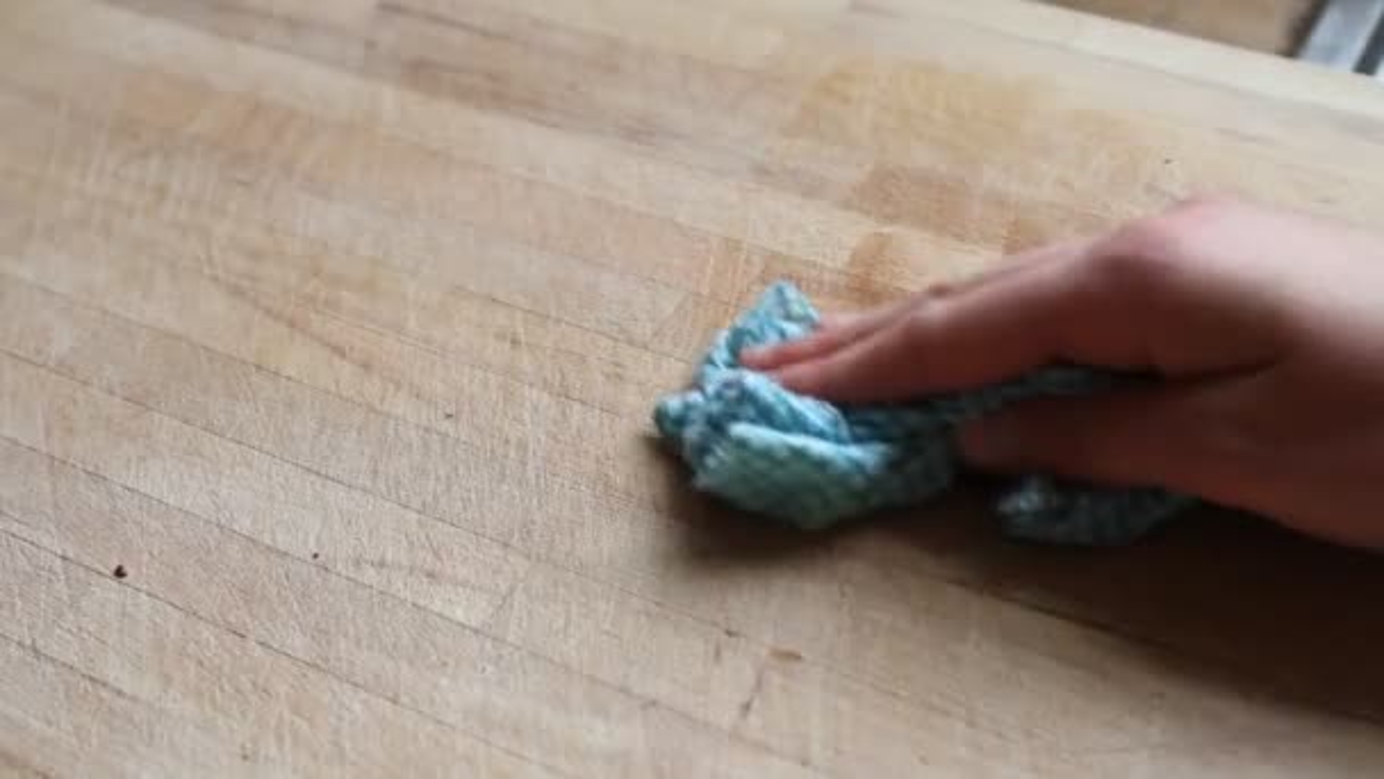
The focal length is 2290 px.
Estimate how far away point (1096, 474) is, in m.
0.595
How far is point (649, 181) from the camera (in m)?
0.708
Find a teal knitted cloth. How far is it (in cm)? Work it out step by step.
Pixel: (872, 443)
Edge pixels: (663, 402), (1187, 506)
Size in pixels = sqrt((1187 - 663)**2 + (506 - 402)**2) = 534 px
True size ~ 14.0 cm
Distance from the camera = focal length * true size / size in pixels = 2290 * 14.0 / 534 = 60.0 cm
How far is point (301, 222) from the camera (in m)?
0.700
